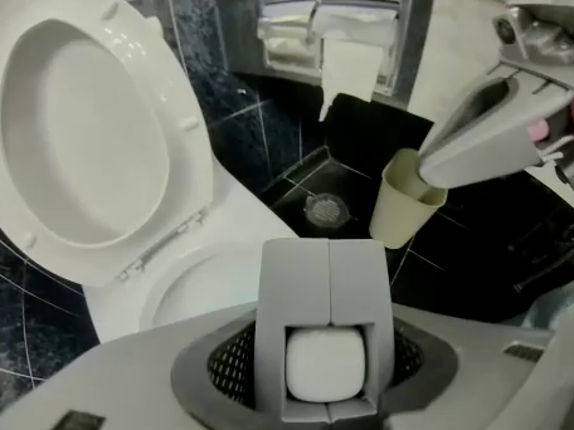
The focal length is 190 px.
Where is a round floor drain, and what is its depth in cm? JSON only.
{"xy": [324, 211], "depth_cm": 87.1}
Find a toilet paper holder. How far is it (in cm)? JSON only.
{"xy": [334, 28], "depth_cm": 24.7}
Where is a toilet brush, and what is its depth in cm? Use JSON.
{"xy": [327, 365], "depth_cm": 6.5}
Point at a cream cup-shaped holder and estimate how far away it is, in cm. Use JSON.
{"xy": [402, 204], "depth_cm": 52.9}
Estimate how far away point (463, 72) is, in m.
0.191
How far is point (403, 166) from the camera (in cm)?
69.8
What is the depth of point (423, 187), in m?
0.702
